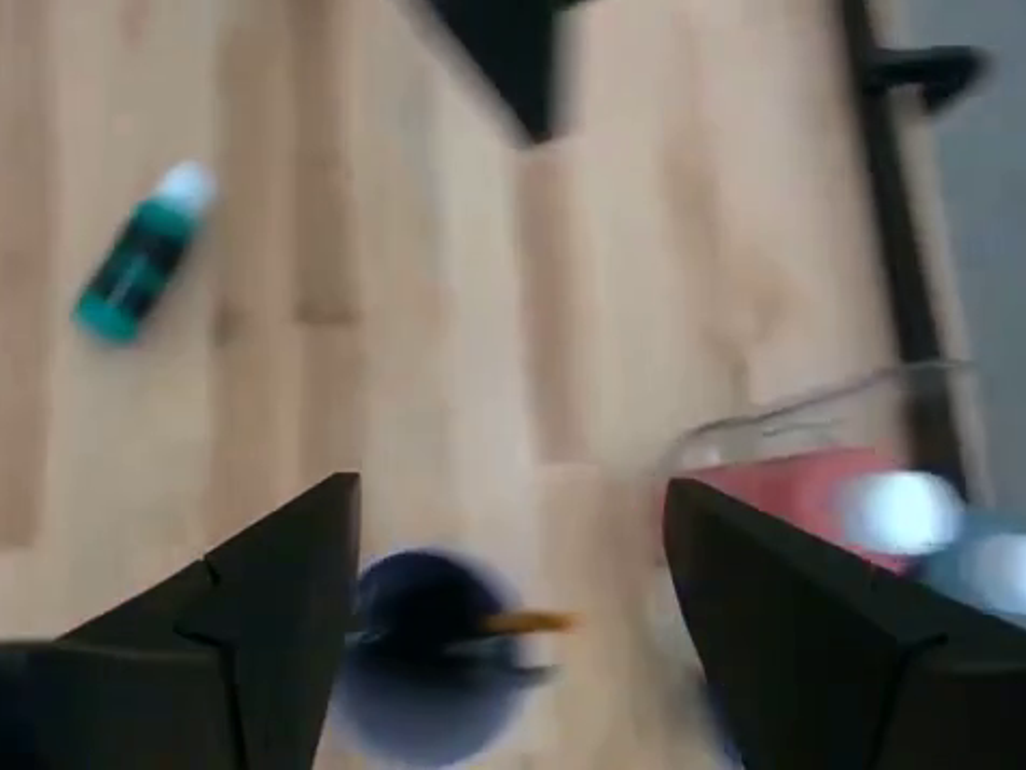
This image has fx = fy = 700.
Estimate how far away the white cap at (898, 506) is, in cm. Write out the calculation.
True size ≈ 2.7 cm
Endpoints: (898, 471), (898, 553)
Size in pixels = 553 − 471 = 82 px
Depth = focal length × true size / size in pixels = 700 × 2.7 / 82 = 23.0 cm
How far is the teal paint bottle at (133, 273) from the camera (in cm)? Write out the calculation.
True size ≈ 11.1 cm
Endpoints: (97, 335), (199, 165)
Size in pixels = √((199 − 97)² + (335 − 165)²) = 198 px
Depth = focal length × true size / size in pixels = 700 × 11.1 / 198 = 39.2 cm
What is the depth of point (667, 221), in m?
0.424
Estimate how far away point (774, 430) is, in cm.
40.4
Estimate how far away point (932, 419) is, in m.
0.410
